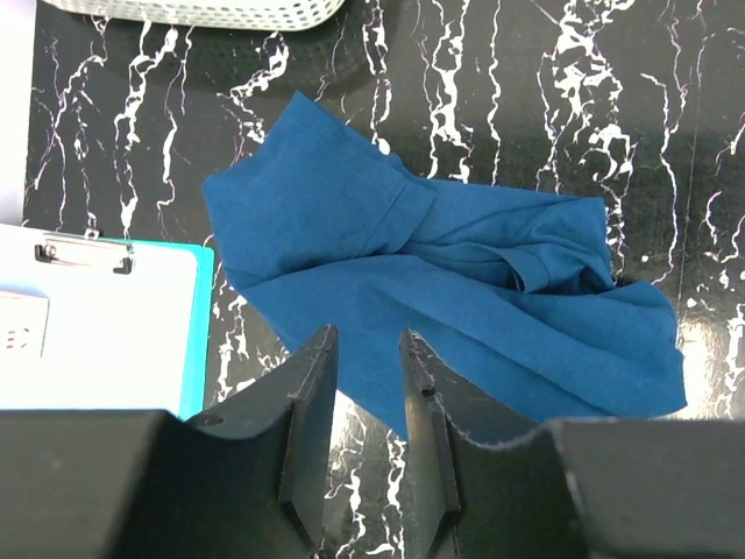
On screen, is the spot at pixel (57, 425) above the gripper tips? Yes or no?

No

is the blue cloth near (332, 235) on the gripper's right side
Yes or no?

No

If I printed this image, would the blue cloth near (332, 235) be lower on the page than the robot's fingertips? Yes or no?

No

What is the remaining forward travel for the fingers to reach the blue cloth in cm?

16.7 centimetres

